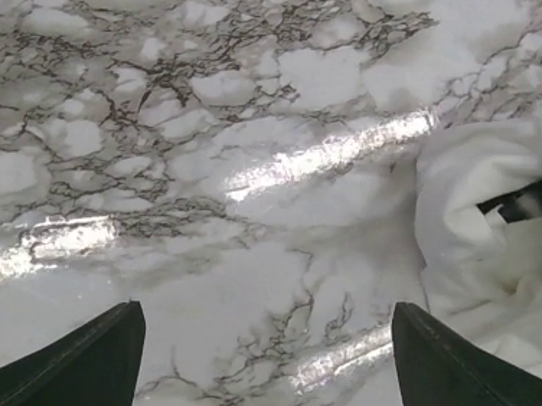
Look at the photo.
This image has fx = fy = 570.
Estimate depth: pixel [166, 164].

About 342 mm.

From the viewpoint of this shot, is pixel [33, 377] under 40 mm away?

Nope.

What is the distance between pixel [166, 164] and pixel [301, 92], measured point to point?

About 100 mm.

Estimate the camera's range to pixel [199, 170].

About 347 mm.

Distance of pixel [353, 29] from the lens?

About 388 mm.

How far does the camera sit from pixel [343, 74]?

About 382 mm.

